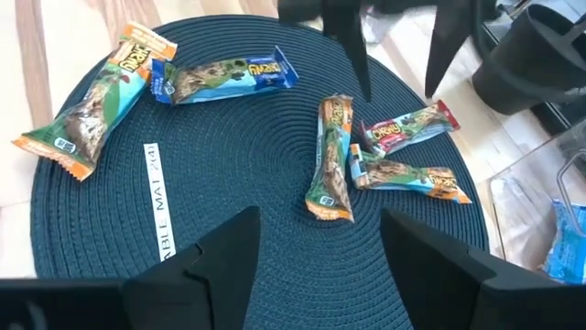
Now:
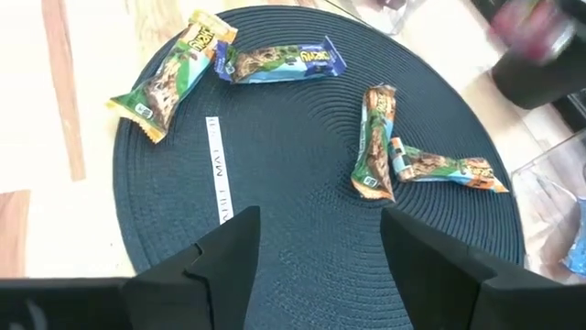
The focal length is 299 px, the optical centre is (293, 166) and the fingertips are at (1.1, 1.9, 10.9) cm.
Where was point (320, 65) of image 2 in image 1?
[271, 78]
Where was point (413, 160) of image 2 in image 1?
[370, 167]
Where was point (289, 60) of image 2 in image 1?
[236, 75]
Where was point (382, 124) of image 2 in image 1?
[338, 138]
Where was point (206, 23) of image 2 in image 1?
[141, 39]
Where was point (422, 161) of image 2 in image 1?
[380, 169]
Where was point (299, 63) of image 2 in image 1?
[248, 77]
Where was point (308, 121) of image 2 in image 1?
[259, 139]
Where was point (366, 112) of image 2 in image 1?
[322, 124]
